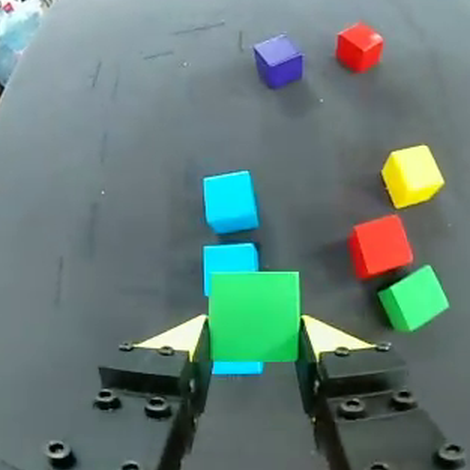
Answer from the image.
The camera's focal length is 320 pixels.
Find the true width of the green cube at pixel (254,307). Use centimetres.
3.1 cm, roughly.

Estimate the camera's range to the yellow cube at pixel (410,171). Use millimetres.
About 191 mm from the camera.

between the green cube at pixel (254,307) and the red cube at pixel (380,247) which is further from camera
The red cube, I'd say.

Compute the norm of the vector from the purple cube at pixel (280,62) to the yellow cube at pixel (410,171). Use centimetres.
The distance is about 13.3 cm.

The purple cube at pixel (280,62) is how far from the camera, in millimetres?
Close to 238 mm.

